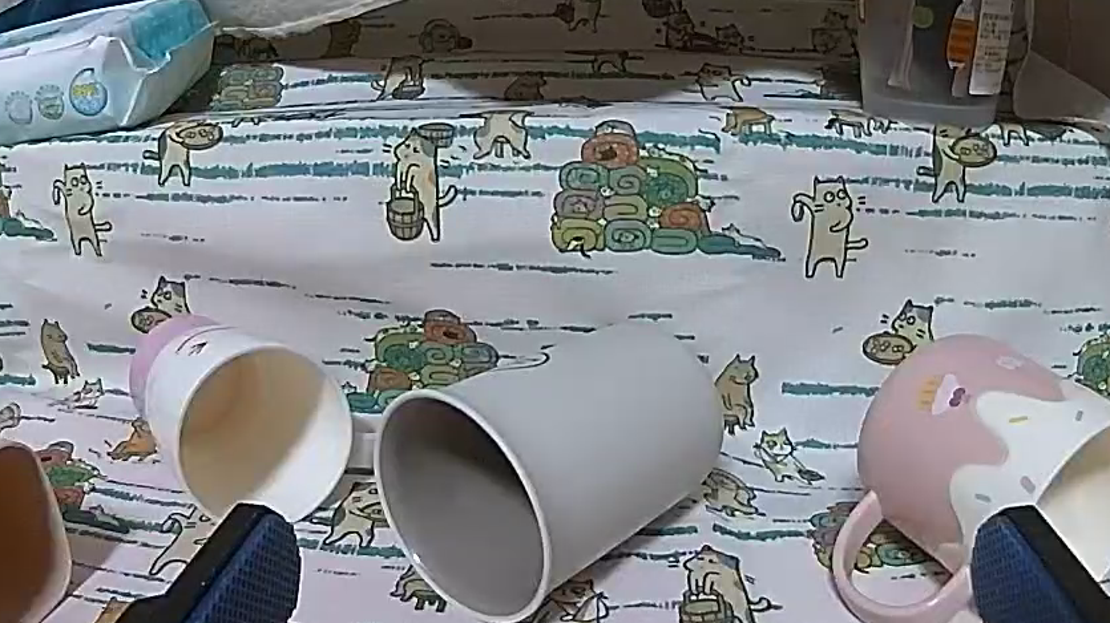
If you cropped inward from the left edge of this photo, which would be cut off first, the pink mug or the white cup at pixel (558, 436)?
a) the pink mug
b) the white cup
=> b)
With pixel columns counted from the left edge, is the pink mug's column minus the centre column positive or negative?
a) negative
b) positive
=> b)
